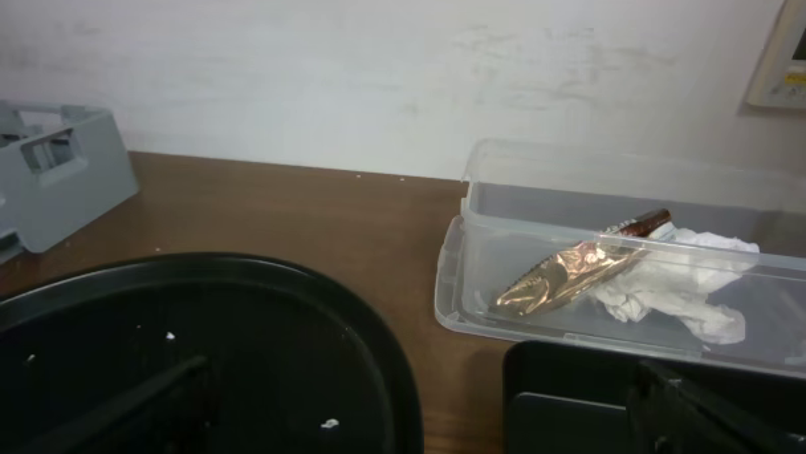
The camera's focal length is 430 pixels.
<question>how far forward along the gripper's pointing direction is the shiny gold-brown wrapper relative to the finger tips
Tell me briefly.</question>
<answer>Estimated 23.7 centimeters.</answer>
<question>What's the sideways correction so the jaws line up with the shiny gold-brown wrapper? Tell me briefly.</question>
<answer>That's 13.1 centimeters right.</answer>
